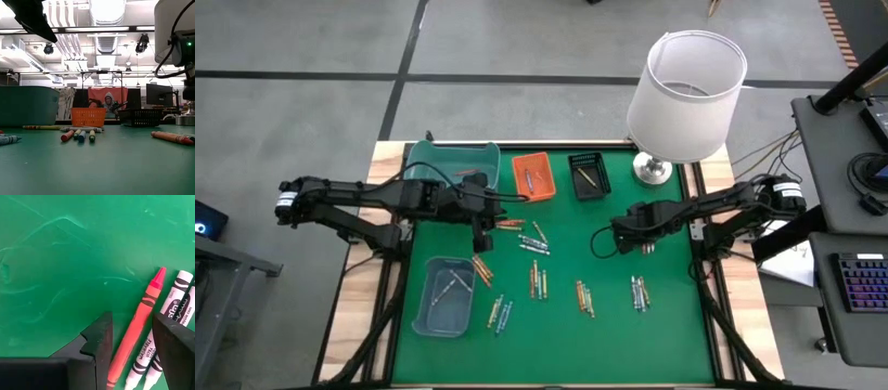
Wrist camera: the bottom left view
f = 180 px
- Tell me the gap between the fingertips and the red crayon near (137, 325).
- The gap is 0.4 centimetres.
